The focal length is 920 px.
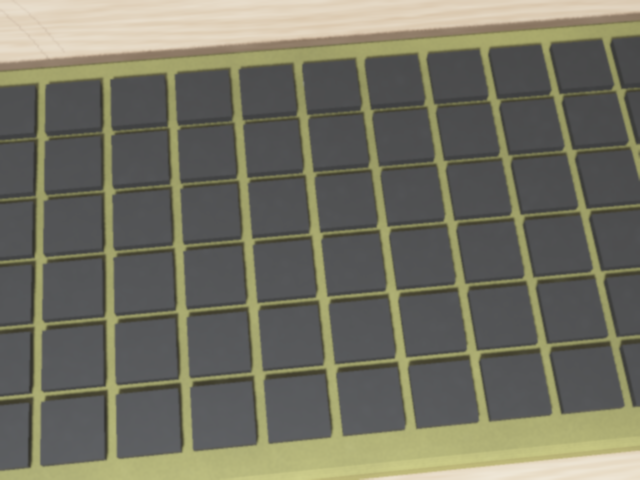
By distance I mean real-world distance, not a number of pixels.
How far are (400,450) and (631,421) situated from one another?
61 millimetres

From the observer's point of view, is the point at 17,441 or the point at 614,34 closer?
the point at 17,441

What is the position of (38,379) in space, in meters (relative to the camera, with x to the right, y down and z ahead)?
(-0.074, 0.036, 0.241)

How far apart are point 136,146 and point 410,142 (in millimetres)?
79

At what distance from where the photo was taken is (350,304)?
0.809 ft

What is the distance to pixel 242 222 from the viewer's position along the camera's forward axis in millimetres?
259

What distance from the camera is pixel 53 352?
0.24 m

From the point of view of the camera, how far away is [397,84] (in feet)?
0.90

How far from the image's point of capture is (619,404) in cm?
23.7

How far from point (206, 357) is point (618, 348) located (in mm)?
109

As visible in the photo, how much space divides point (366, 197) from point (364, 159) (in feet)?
0.04

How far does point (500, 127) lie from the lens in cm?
27.1

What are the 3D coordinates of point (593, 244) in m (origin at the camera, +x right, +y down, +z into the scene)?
(0.076, 0.001, 0.257)

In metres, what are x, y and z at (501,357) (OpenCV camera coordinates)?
(0.048, 0.031, 0.241)

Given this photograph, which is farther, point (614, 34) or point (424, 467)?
point (614, 34)

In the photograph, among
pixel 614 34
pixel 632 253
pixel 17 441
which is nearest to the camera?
pixel 17 441

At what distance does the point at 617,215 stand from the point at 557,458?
0.227 ft

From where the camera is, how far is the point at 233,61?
0.28 meters

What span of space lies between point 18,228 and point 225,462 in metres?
0.09

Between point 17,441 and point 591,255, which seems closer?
point 17,441

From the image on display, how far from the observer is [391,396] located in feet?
0.78

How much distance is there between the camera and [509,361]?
0.24m

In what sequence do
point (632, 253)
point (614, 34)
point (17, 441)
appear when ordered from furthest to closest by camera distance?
point (614, 34) → point (632, 253) → point (17, 441)
